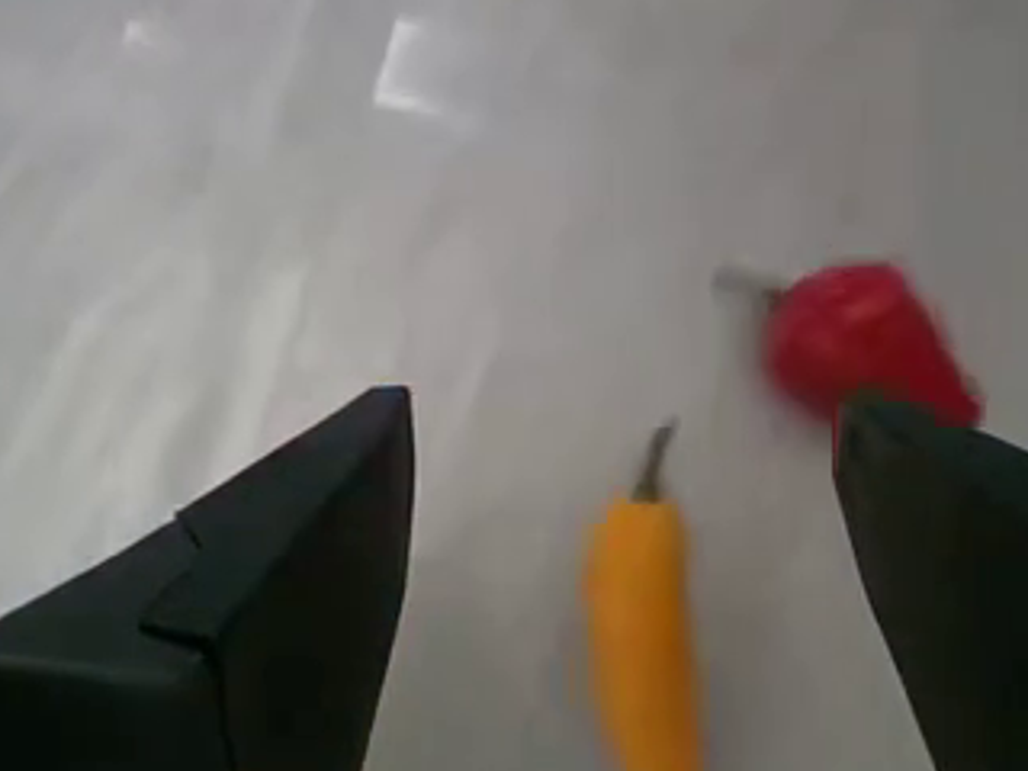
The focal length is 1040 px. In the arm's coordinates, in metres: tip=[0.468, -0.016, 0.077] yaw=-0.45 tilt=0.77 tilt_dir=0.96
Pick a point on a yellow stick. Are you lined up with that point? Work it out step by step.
Yellow stick: at (644, 653)
Where the gripper would land, going straight down: (532, 551)
Error right in the picture ≈ 0.016 m
Error up in the picture ≈ -0.017 m
Picture right, in the arm's axes = (cos(yaw), sin(yaw)) = (cos(-0.45), sin(-0.45)) = (0.900, -0.435)
Picture up, in the arm's axes = (-sin(yaw), cos(yaw)) = (0.435, 0.900)
Move = error right × picture right + error up × picture up = 0.016 × (0.900, -0.435) + (-0.017) × (0.435, 0.900) = (0.007, -0.022) m
New position = tip + move = (0.468, -0.016) + (0.007, -0.022) = (0.475, -0.038) m
Length of the move = √(0.007² + (-0.022)²) = 0.023 m
Lined up (within 0.02 m)? 0.023 ≥ 0.02, so no
